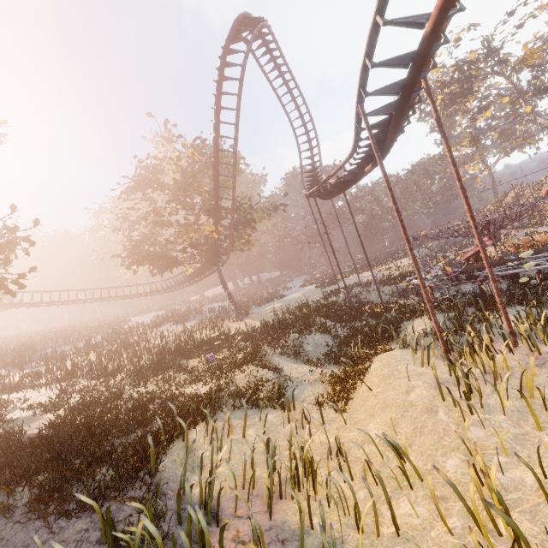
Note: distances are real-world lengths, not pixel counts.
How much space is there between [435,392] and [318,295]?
956 inches

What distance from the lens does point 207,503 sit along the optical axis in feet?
17.6

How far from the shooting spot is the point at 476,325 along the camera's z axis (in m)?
12.4

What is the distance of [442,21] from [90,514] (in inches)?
527

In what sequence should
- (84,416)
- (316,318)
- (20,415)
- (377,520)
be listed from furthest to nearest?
(316,318), (20,415), (84,416), (377,520)

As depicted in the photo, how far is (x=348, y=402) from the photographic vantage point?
988 centimetres

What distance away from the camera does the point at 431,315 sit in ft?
30.6

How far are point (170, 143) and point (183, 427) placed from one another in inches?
1123

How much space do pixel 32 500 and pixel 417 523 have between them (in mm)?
8096

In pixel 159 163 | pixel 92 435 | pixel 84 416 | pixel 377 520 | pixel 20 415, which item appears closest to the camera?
pixel 377 520

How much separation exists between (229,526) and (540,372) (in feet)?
27.4

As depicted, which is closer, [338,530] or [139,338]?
[338,530]

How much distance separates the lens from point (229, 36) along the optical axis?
17953 millimetres

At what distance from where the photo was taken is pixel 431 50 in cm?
744

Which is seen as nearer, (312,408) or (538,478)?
(538,478)

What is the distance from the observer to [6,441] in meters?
9.59

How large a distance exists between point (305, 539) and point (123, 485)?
4.49m

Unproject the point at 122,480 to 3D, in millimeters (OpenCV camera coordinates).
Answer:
(-3680, 5035, 6672)

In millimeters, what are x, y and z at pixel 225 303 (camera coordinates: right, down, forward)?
(-9137, 5579, 51750)

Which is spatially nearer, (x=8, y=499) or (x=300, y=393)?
(x=8, y=499)

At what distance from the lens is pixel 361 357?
11.7 metres

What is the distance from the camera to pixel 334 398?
10.2m

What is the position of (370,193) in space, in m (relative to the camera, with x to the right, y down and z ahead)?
(26.81, -22.28, 76.25)
